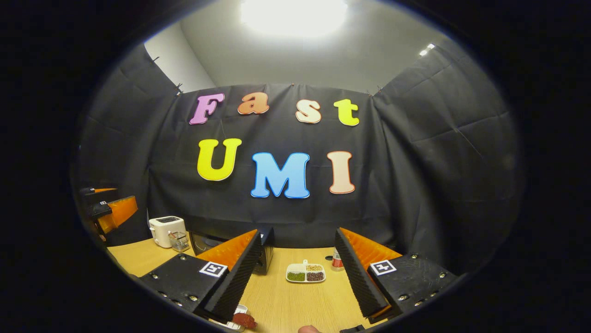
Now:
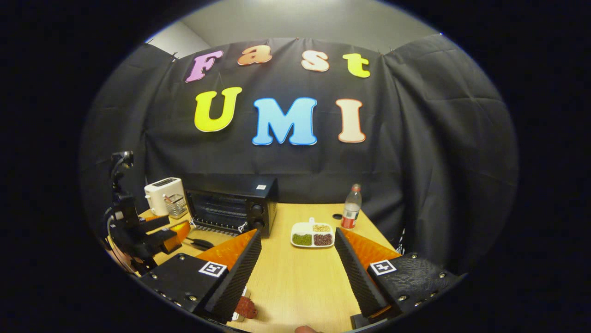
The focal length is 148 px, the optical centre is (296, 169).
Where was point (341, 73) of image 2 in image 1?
[332, 123]
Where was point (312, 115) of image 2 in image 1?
[305, 170]
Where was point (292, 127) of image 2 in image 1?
[286, 182]
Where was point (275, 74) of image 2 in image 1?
[272, 125]
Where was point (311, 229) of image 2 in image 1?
[305, 268]
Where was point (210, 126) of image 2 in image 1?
[212, 175]
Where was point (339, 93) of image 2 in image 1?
[330, 145]
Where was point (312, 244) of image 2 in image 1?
[305, 280]
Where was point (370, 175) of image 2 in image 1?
[360, 221]
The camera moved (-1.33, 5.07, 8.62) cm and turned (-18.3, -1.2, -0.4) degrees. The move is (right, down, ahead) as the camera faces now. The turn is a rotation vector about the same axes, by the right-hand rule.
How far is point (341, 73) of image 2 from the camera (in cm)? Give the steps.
In image 1: (332, 123)
Lens distortion: too large to triangulate
Estimated depth ≈ 71.8 cm
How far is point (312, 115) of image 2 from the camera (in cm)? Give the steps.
In image 1: (305, 170)
Lens distortion: too large to triangulate
Estimated depth ≈ 75.0 cm
